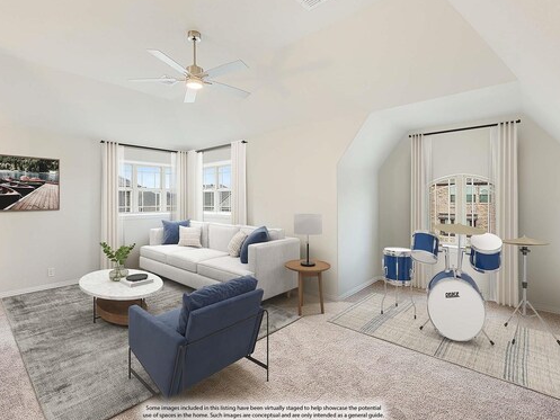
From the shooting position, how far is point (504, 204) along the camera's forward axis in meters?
4.13

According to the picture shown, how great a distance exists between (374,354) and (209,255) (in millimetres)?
2885

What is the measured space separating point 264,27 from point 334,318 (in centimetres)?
346

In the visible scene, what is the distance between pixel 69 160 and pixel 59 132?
19.4 inches

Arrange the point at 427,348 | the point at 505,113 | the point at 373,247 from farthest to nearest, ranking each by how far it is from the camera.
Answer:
the point at 373,247 → the point at 505,113 → the point at 427,348

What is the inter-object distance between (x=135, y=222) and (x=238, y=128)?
2.94 meters

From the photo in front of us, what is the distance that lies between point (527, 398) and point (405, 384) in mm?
879

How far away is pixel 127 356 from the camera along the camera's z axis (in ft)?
9.03

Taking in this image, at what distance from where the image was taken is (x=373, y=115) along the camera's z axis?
398 cm

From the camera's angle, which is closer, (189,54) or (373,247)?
(189,54)

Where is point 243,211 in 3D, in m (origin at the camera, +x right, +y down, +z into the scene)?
(-0.71, 0.01, 5.55)

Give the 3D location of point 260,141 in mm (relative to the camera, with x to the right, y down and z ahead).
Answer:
(-373, -1287, 5295)

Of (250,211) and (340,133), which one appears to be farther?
(250,211)

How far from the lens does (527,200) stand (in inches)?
162

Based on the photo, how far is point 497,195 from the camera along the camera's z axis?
4.20m

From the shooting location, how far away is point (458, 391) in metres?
2.46

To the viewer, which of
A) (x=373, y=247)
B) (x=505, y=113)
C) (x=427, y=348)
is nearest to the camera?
(x=427, y=348)

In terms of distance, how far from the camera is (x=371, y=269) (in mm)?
5297

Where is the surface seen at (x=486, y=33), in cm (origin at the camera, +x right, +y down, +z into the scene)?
(164, -143, 236)

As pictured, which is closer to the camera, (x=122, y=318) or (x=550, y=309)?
(x=122, y=318)

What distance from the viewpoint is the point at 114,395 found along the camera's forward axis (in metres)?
2.23

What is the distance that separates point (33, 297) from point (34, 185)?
1.78m

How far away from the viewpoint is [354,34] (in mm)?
2898
